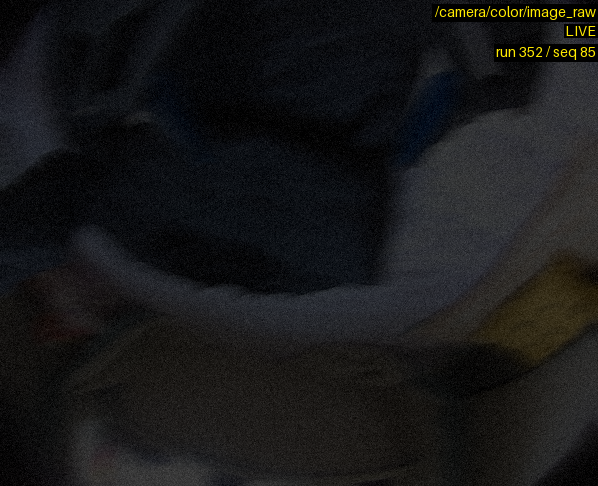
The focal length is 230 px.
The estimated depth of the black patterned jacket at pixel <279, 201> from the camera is 24 cm.
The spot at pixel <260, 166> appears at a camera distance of 21 cm.
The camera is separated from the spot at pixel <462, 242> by 33 cm.
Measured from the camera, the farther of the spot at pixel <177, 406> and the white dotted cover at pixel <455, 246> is the spot at pixel <177, 406>.
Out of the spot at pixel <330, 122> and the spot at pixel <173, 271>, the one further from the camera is the spot at pixel <173, 271>.
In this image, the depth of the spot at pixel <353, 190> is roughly 21 cm.
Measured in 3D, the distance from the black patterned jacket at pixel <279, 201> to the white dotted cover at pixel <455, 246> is 31 cm.
